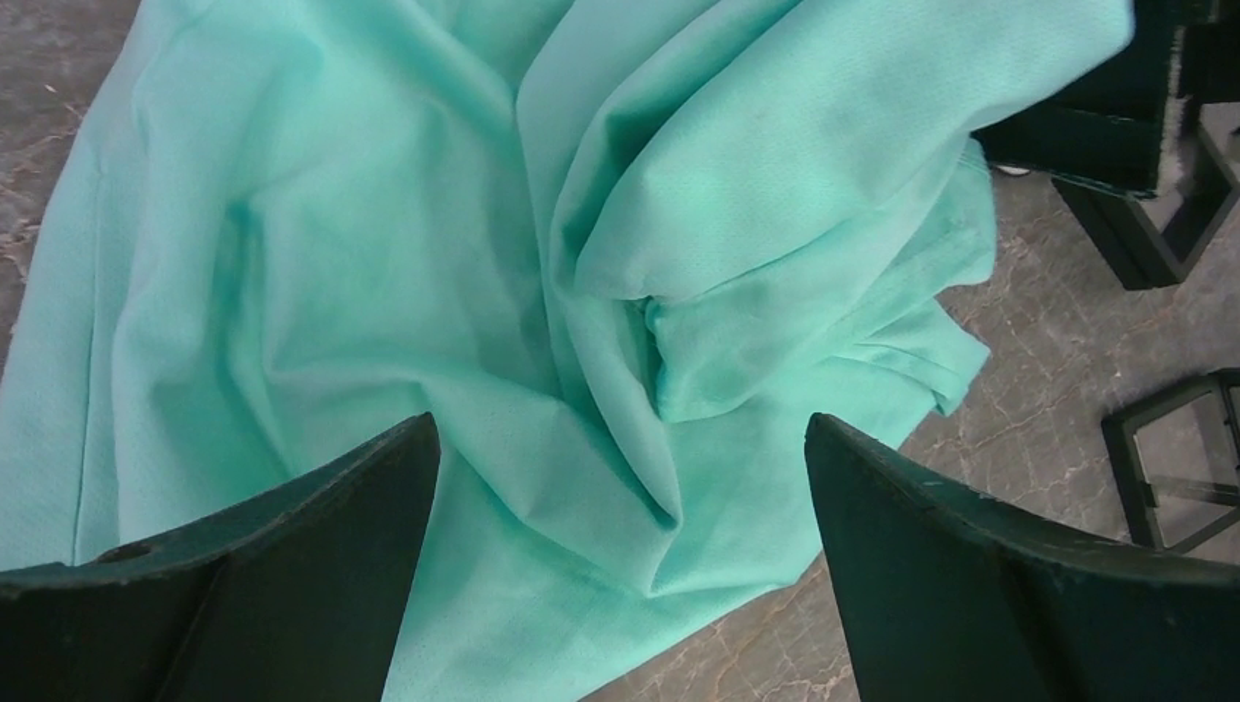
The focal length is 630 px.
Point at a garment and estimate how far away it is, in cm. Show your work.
Location: (591, 225)
Edge pixels: (12, 350), (984, 350)
Span in the image = 984 - 12 = 972 px
Actual span ~ 30.5 cm
Depth = focal length * actual span / span in the image = 630 * 30.5 / 972 = 19.8 cm
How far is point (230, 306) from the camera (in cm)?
17.8
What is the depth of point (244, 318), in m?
0.18
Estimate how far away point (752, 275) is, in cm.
18.7
